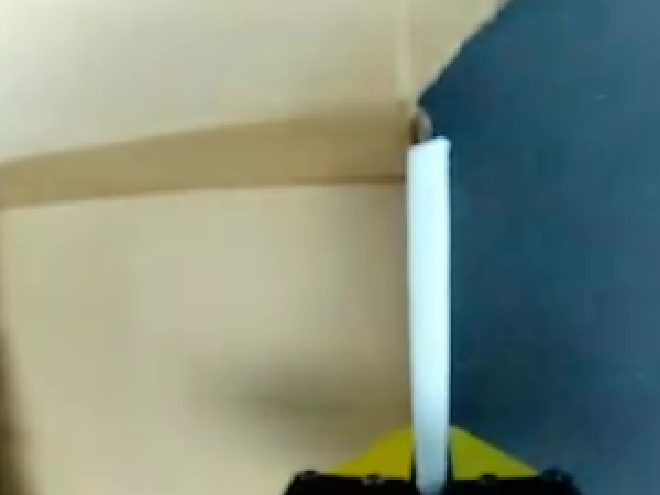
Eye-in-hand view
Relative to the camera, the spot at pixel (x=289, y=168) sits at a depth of 4.1 inches.
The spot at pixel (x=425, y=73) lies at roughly 4.0 inches from the camera.
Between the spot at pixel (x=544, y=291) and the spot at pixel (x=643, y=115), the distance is 2.1 inches.
